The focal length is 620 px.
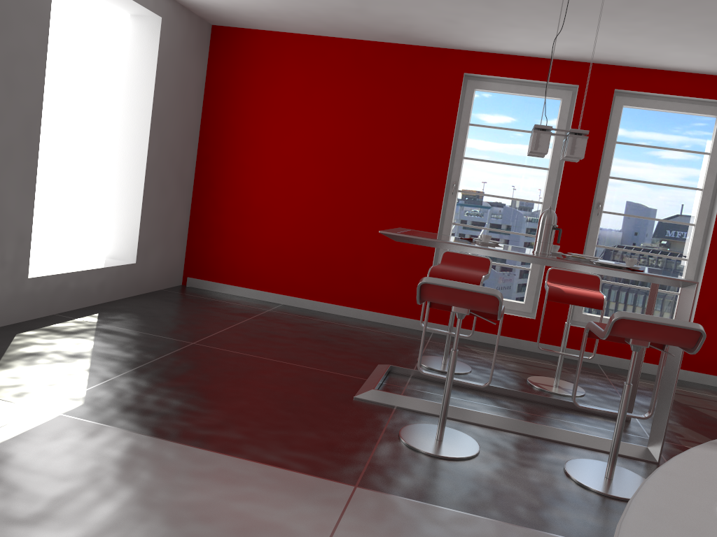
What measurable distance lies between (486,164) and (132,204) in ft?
10.5

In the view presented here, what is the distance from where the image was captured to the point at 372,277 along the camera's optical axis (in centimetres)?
595

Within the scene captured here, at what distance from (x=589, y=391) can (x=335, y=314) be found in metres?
2.46

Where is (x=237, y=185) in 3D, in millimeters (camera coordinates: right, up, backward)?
(-1197, 822, -6155)

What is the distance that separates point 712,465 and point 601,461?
2.53 meters

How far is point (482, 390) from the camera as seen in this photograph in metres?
4.21

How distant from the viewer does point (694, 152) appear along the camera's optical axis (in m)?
5.37

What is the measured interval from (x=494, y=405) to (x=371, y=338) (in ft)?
5.15

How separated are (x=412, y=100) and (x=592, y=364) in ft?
9.48

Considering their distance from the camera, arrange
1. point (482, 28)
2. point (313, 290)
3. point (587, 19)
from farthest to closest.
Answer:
point (313, 290) → point (482, 28) → point (587, 19)

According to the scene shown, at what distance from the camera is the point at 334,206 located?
597 centimetres

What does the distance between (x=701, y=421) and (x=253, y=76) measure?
4.79 meters

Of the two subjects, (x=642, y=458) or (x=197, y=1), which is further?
(x=197, y=1)

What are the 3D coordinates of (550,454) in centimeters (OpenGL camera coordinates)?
(100, -97, -324)

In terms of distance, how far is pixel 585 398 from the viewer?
14.5 feet

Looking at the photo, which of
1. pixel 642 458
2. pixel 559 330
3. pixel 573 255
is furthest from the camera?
pixel 559 330

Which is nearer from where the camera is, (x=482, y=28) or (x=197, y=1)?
(x=482, y=28)

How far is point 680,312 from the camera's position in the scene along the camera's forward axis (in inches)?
130

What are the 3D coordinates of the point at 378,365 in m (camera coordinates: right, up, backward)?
(0.14, -0.69, -4.41)

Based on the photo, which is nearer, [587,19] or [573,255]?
[573,255]

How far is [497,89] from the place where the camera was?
566 centimetres

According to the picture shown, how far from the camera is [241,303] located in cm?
588

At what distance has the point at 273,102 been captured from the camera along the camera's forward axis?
19.7ft
